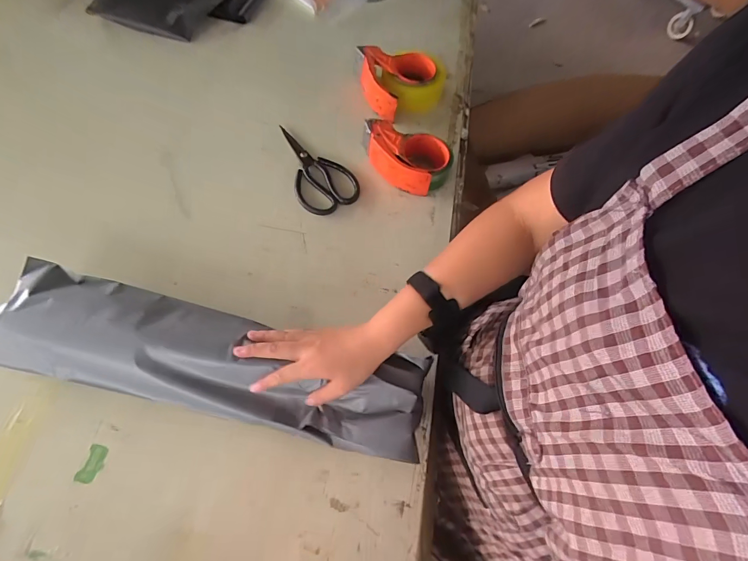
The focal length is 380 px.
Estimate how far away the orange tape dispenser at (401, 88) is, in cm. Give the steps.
Edge pixels: (360, 81), (445, 81)
Physical span ≈ 16.6 cm
Span in the image = 445 − 360 = 85 px
Depth = focal length × physical span / span in the image = 380 × 16.6 / 85 = 74.2 cm
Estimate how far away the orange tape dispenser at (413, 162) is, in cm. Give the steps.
Edge pixels: (365, 145), (448, 170)
Physical span ≈ 14.7 cm
Span in the image = √((448 − 365)² + (170 − 145)²) = 87 px
Depth = focal length × physical span / span in the image = 380 × 14.7 / 87 = 64.2 cm
